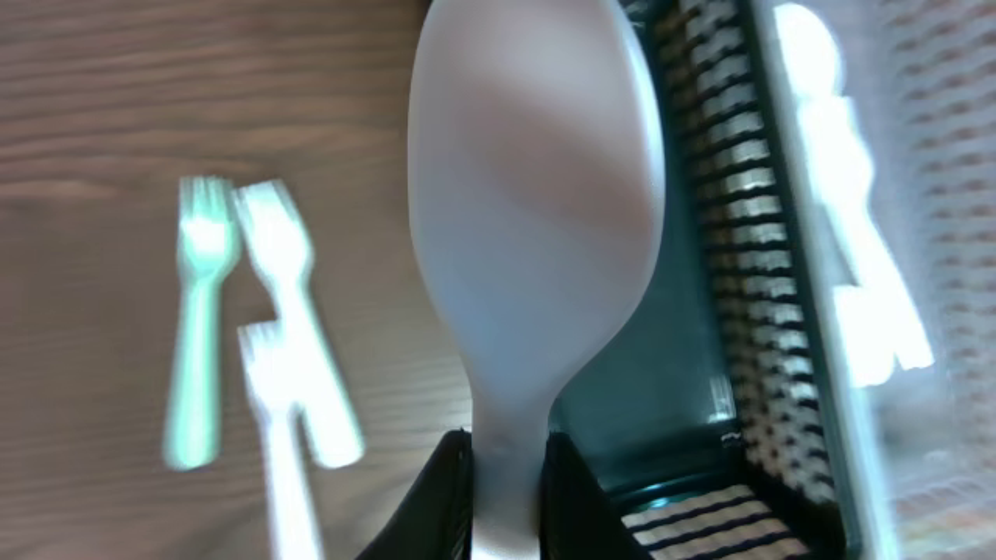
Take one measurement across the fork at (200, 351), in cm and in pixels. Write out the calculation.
Real span: about 16.1 cm
Edges: (194, 467), (211, 178)
Span in the image = sqrt((211 - 194)^2 + (467 - 178)^2) = 289 px
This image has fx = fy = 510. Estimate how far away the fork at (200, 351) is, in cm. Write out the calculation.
Depth = focal length * real span / span in the image = 510 * 16.1 / 289 = 28.4 cm
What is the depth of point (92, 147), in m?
0.271
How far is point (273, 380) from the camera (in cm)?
27.9
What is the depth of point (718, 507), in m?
0.269
